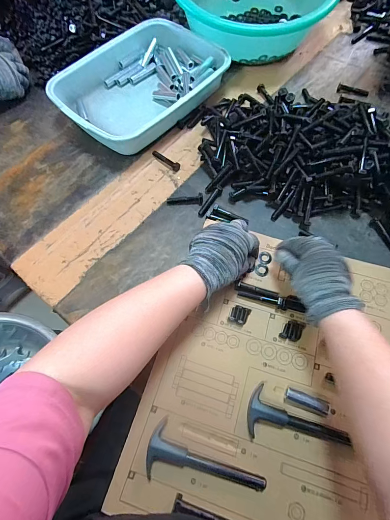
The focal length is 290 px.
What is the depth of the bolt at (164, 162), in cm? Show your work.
Edges: (152, 152), (179, 169)
Physical size ≈ 5.9 cm
Size in the image = sqrt((179 - 152)^2 + (169 - 152)^2) = 32 px
Depth = focal length * physical size / size in the image = 290 * 5.9 / 32 = 53.5 cm
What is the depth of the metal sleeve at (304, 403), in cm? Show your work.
Edges: (284, 393), (330, 411)
Physical size ≈ 5.8 cm
Size in the image = sqrt((330 - 284)^2 + (411 - 393)^2) = 49 px
Depth = focal length * physical size / size in the image = 290 * 5.8 / 49 = 34.3 cm
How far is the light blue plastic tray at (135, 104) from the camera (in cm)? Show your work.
Edges: (80, 128), (195, 34)
Physical size ≈ 29.3 cm
Size in the image = sqrt((195 - 80)^2 + (128 - 34)^2) = 149 px
Depth = focal length * physical size / size in the image = 290 * 29.3 / 149 = 57.0 cm
